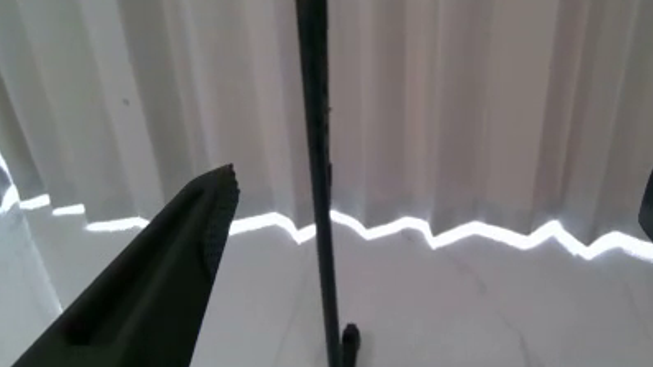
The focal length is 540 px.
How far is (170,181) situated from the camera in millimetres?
1416

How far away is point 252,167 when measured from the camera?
1.341 m

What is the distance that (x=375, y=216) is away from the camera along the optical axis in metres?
1.353

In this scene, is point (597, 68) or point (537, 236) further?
point (537, 236)

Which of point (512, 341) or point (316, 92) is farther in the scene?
point (512, 341)

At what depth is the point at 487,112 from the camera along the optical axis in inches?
46.04

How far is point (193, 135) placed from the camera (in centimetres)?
134.9

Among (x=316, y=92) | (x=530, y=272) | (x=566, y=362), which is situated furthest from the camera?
(x=530, y=272)

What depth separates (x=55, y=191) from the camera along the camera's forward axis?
1.498m

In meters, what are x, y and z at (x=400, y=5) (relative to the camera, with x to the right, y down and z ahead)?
(0.156, -0.369, 1.110)

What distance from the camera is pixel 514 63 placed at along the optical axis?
110.3 cm

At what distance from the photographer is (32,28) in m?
1.269

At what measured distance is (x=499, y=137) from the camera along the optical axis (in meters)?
1.186

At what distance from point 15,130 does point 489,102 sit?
1.186m

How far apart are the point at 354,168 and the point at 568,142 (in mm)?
497

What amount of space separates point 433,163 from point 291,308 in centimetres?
46.3

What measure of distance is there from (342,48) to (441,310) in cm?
62.5

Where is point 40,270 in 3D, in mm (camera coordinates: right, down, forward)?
(-683, 212, 1385)

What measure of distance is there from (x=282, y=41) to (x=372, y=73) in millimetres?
203

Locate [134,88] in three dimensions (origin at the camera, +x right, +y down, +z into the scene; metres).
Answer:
(-0.429, -0.215, 1.285)

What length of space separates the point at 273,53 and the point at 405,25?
28.8 centimetres

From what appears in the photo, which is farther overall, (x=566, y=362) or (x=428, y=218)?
(x=428, y=218)

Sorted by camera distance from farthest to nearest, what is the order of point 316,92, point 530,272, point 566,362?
1. point 530,272
2. point 566,362
3. point 316,92
